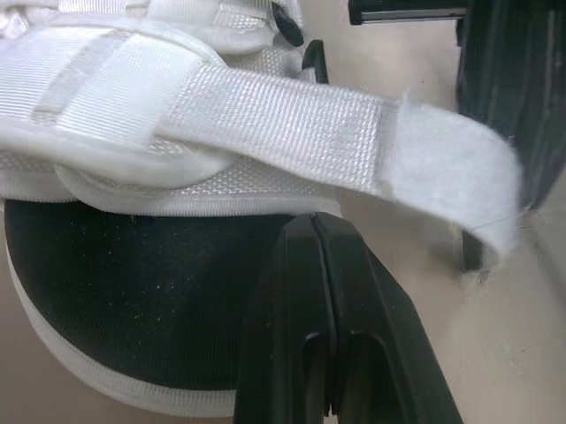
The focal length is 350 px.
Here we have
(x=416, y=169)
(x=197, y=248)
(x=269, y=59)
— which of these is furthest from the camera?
(x=269, y=59)

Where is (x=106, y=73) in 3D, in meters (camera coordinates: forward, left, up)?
(0.086, 0.045, 0.034)

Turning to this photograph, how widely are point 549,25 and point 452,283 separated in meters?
0.077

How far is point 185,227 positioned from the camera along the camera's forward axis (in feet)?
0.321

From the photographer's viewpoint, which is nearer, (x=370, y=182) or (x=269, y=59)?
(x=370, y=182)

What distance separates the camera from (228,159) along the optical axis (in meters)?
0.089

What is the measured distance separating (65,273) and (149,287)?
0.080 feet

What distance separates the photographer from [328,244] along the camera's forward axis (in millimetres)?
72

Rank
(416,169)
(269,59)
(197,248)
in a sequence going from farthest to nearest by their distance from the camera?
(269,59)
(197,248)
(416,169)

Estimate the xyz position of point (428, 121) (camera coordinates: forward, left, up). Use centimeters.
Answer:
(7.6, -3.1, 2.0)

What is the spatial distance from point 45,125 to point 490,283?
0.139 metres

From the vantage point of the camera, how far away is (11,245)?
3.82 inches

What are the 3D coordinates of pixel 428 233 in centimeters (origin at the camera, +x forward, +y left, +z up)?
(12.8, -5.3, -0.8)

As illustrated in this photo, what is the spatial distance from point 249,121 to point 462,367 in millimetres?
91

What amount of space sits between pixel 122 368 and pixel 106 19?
95 mm

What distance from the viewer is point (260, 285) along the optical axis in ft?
0.221

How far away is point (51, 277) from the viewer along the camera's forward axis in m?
0.094

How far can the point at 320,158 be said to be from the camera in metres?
0.079

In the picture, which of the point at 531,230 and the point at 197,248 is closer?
the point at 197,248

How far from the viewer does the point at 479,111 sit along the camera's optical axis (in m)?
0.080

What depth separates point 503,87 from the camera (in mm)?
78

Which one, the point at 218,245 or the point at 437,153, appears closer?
the point at 437,153
